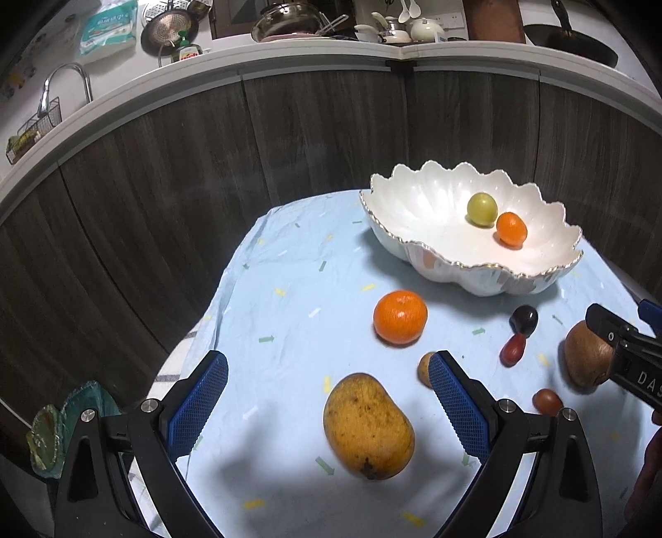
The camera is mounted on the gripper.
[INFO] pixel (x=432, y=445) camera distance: 13 cm
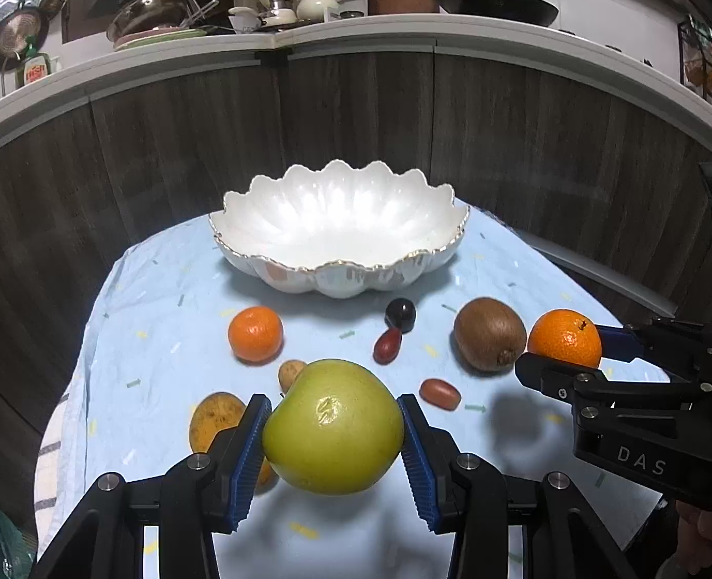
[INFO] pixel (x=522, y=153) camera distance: 47 cm
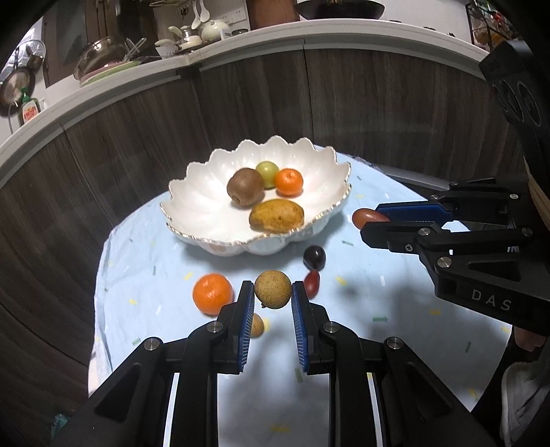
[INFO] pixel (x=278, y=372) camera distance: 17 cm
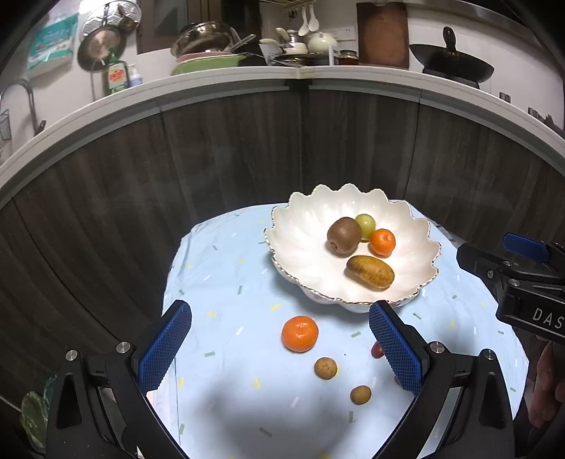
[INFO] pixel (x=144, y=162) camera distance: 39 cm
